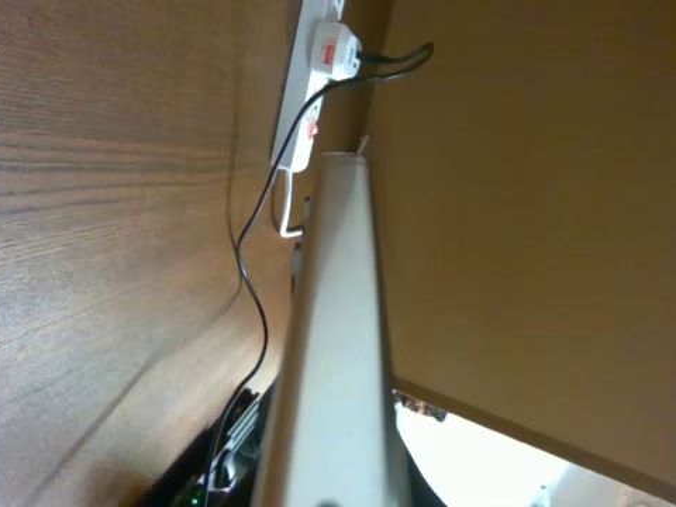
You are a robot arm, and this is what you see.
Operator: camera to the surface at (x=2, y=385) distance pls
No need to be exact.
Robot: 9 inches
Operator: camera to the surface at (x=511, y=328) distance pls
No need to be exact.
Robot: 33 inches
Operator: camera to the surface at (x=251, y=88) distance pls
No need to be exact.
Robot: 16 inches
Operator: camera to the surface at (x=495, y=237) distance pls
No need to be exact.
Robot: 32 inches
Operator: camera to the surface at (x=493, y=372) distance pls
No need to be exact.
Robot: 34 inches
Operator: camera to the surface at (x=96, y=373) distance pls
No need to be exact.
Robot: 12 inches
